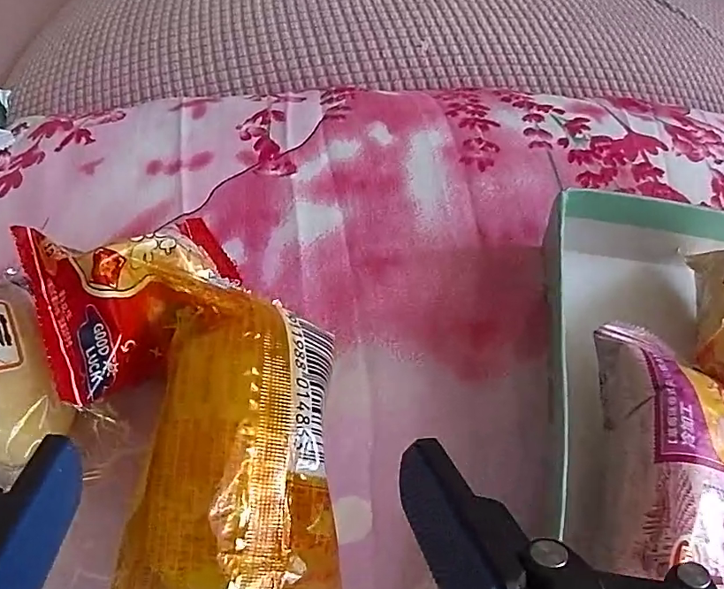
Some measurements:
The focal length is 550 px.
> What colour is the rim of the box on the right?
The rim of the box is pale green.
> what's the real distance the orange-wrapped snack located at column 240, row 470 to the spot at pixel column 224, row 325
39 millimeters
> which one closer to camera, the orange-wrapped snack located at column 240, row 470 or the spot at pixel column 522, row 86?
The orange-wrapped snack located at column 240, row 470
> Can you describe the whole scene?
Several wrapped snacks lie on a pink and white flowered cloth, with the dark jaws of a gripper coming in from the bottom. An open box on the right holds more wrapped items, and a pale textured fabric surface fills the background.
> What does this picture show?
It shows a gripper reaching toward packaged snacks on a floral cloth, with an open box holding more packages on the right.
